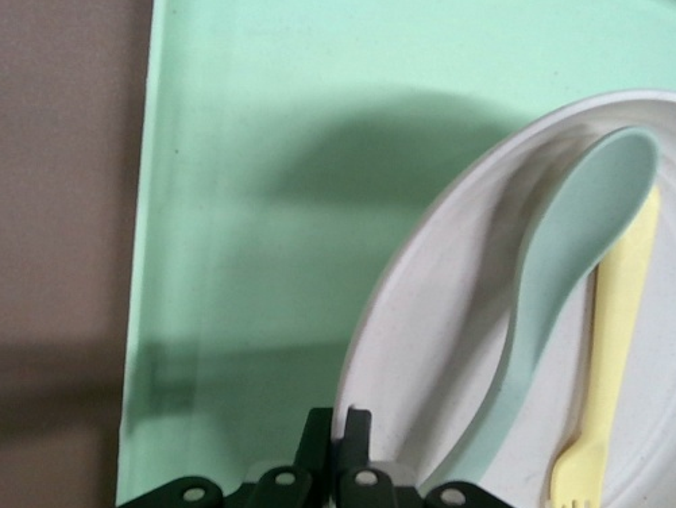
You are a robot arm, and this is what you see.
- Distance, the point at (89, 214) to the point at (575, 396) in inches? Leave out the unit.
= 7.7
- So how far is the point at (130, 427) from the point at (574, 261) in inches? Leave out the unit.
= 6.3
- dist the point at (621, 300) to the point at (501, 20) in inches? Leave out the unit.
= 4.7
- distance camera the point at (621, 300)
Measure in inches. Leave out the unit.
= 7.7
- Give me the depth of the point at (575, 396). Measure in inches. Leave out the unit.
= 8.4
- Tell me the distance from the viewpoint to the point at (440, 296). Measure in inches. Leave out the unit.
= 6.7
